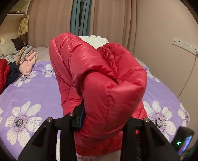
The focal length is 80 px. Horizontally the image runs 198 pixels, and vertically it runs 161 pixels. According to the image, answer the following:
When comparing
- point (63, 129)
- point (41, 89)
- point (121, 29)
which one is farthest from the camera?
point (121, 29)

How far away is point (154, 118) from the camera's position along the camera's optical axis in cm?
22.4

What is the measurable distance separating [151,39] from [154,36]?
0.302 feet

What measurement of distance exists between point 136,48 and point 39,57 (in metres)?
1.564

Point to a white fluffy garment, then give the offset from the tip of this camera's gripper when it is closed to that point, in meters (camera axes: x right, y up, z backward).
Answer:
(96, 39), offset (-0.020, 0.398, -0.468)

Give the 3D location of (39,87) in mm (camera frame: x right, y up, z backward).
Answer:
(-336, -37, -336)

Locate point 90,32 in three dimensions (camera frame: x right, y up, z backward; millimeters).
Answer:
(-141, 800, -1047)

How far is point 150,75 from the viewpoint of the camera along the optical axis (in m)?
0.511

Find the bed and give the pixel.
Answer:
(31,89)

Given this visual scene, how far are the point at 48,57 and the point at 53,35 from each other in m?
0.749

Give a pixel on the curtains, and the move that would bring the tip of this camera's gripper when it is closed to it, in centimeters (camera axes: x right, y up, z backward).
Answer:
(111, 18), offset (21.4, 109.6, -82.7)

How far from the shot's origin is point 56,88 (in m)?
0.350

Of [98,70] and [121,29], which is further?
[121,29]

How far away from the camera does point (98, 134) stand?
0.206 feet

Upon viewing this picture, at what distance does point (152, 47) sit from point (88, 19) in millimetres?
1089

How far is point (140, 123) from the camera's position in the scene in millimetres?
68

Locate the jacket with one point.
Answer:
(99, 86)

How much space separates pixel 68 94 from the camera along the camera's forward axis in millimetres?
116

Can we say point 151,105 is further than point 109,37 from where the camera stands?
No

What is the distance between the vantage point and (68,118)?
68 millimetres

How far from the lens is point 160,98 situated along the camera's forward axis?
0.313m
